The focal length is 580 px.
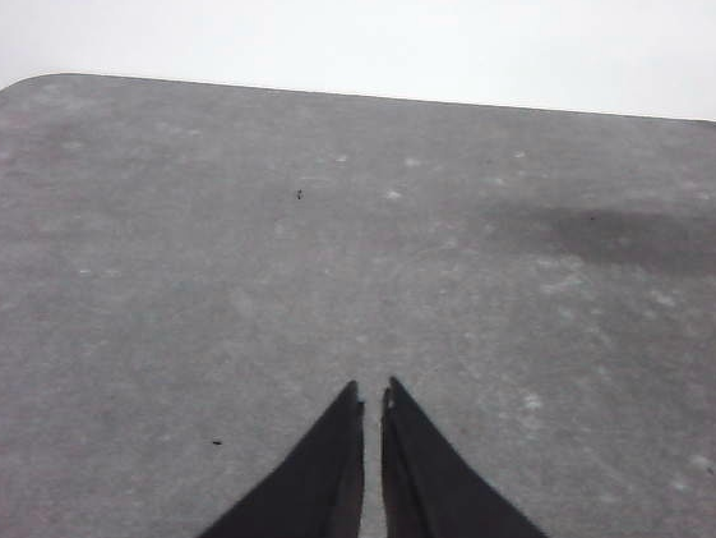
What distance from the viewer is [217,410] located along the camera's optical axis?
27.4cm

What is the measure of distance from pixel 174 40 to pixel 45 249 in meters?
0.38

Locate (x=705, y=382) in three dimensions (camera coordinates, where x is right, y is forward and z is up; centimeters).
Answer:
(18.7, 31.0, -6.1)

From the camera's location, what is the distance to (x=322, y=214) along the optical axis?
0.44 meters

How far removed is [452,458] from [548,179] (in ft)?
1.56

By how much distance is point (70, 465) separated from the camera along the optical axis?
24.5cm

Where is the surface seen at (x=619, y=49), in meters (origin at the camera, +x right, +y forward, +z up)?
(0.298, 0.654, 0.251)

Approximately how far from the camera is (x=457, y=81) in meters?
0.68

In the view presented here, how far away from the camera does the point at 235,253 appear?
1.274ft

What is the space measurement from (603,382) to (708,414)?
0.05 metres

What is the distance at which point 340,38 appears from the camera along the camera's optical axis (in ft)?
2.17

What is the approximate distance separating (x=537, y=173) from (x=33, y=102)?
51.3cm

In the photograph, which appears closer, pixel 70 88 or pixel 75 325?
pixel 75 325

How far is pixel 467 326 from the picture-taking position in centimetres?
33.7

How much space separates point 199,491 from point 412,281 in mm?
186

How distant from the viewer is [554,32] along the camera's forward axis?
0.65m

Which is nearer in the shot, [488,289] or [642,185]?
[488,289]

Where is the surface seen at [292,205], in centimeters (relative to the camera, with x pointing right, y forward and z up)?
(-5.1, 45.2, 5.0)

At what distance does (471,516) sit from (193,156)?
0.49 metres

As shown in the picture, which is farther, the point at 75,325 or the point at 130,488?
the point at 75,325

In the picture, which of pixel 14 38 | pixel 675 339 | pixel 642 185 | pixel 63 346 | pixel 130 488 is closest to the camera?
pixel 130 488

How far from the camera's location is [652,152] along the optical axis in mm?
599

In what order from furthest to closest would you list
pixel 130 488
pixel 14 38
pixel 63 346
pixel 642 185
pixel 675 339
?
pixel 14 38 → pixel 642 185 → pixel 675 339 → pixel 63 346 → pixel 130 488
